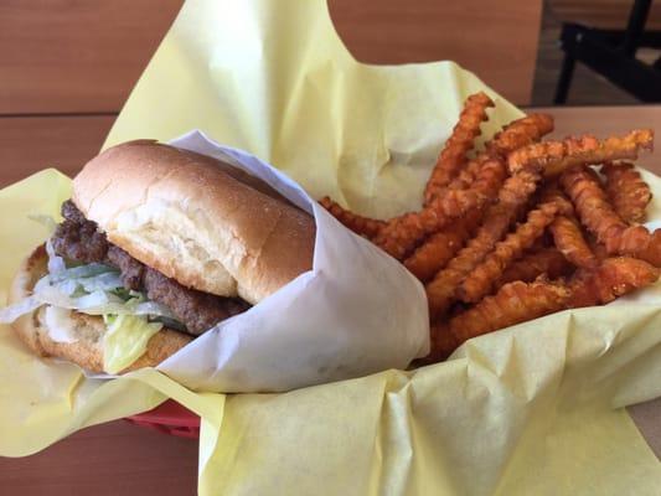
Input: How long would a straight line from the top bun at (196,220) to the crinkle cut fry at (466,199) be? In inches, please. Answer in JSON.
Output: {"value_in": 5.5}
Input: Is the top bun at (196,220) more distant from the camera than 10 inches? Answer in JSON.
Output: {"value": true}
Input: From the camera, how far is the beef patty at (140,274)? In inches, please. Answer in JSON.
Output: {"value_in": 17.0}
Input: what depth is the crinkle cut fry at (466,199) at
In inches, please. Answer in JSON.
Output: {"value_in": 19.2}
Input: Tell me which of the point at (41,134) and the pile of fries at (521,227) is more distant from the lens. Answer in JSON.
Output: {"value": "point at (41,134)"}
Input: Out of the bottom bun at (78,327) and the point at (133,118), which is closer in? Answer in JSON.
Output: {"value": "bottom bun at (78,327)"}
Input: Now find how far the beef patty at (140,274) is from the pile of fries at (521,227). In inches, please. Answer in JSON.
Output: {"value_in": 7.2}
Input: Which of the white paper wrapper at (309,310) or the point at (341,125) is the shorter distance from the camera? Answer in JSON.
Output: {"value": "white paper wrapper at (309,310)"}
